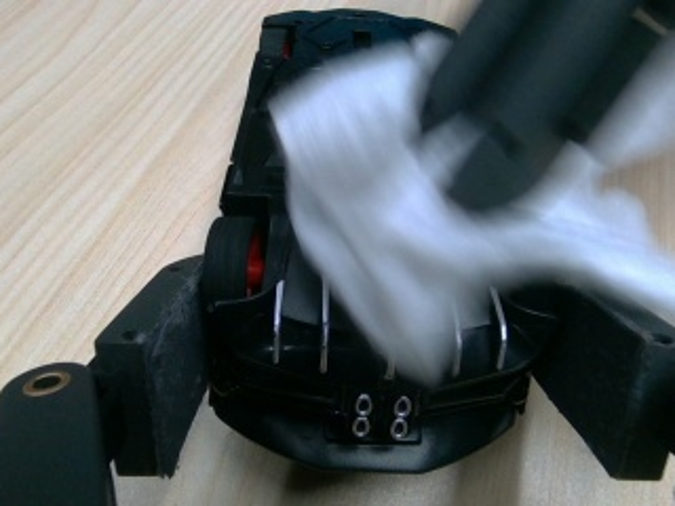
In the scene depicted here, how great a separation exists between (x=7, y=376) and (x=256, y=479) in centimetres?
7.3

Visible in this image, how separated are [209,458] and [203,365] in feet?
0.123

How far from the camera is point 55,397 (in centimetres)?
5.6

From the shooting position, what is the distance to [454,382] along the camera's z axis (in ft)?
0.251

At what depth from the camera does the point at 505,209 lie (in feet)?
0.238

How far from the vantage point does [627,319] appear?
68mm

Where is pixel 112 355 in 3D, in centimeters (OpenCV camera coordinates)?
(-3.1, 1.4, 6.3)

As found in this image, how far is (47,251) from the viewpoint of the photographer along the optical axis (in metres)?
0.140

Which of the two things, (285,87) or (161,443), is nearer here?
(161,443)

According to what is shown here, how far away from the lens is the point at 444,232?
0.075m

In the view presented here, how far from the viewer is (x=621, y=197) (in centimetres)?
14.6

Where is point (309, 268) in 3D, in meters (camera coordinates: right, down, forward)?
(-0.005, 0.003, 0.080)

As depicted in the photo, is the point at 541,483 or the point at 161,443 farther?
the point at 541,483

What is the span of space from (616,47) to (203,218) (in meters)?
0.116

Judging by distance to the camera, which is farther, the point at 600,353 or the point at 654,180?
the point at 654,180

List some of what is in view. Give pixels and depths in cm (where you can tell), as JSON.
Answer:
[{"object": "black toy car", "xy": [245, 199], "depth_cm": 9.1}, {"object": "wipe", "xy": [378, 230]}]

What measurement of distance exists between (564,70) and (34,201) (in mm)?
160

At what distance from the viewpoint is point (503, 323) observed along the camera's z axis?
0.255 ft
